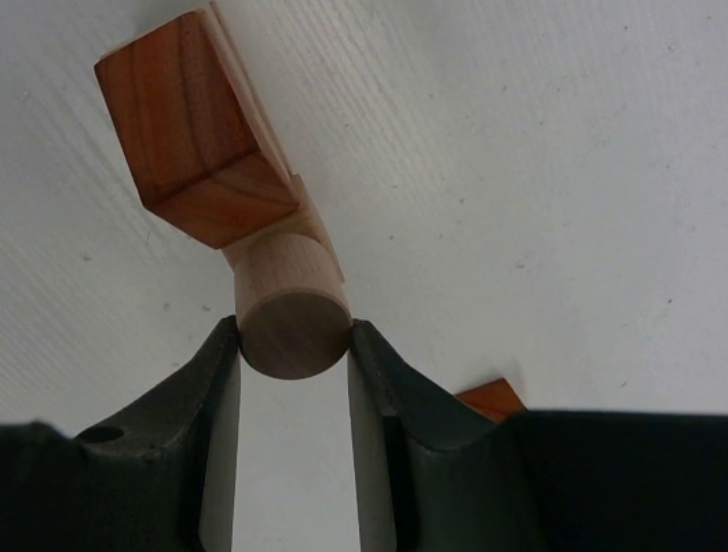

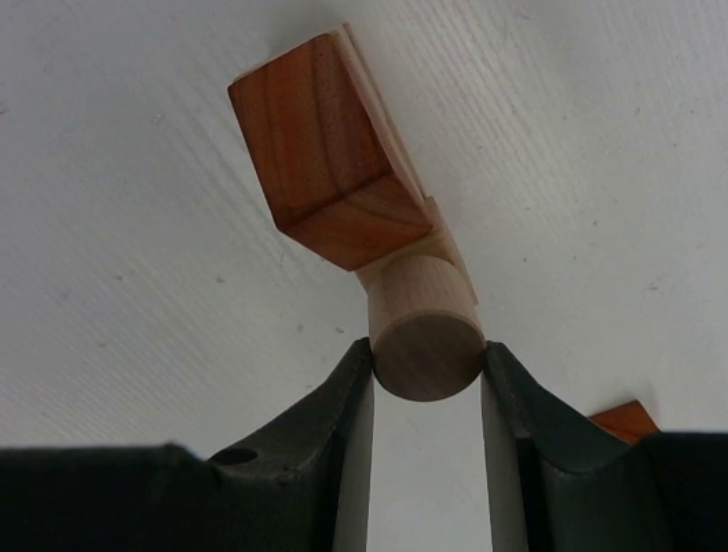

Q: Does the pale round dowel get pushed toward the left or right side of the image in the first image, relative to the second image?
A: Left
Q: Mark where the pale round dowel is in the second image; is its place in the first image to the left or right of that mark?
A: Left
